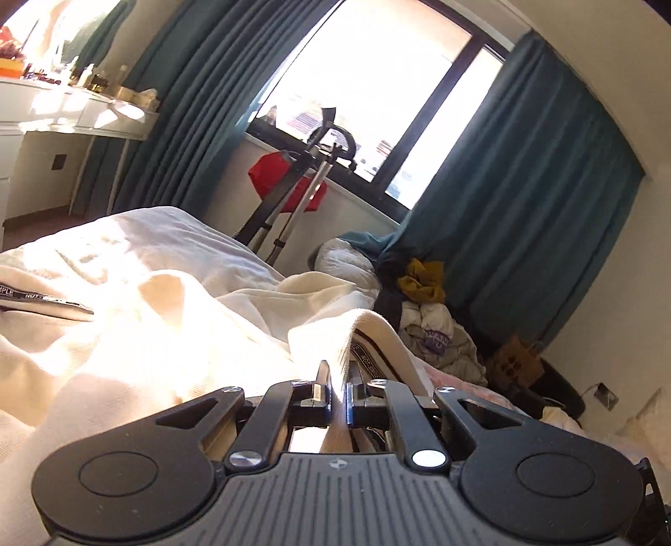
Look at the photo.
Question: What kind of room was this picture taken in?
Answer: A bedroom

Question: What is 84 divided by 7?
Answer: It's 12

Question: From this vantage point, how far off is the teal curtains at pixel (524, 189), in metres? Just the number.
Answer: 1.45

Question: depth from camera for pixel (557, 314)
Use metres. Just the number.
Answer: 1.73

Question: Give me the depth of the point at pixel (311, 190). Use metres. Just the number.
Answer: 1.24

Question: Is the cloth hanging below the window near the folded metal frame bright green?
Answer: No, it's red

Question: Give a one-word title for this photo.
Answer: Sunlight

